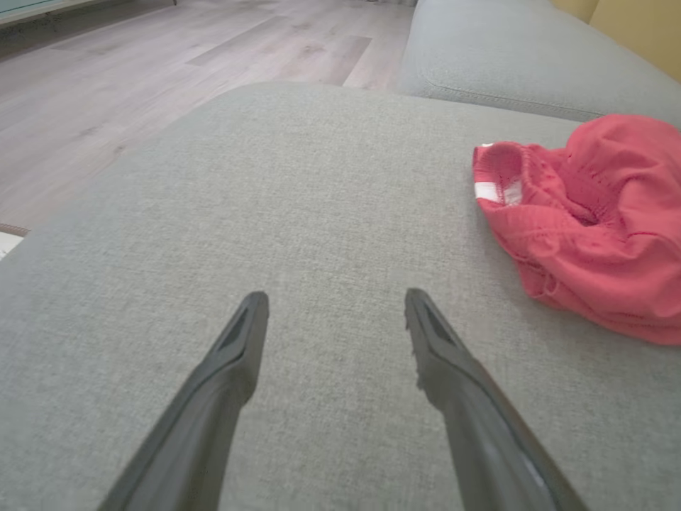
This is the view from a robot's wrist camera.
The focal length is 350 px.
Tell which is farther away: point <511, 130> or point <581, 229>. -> point <511, 130>
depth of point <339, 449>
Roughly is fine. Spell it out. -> five inches
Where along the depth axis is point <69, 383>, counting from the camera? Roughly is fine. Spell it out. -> six inches
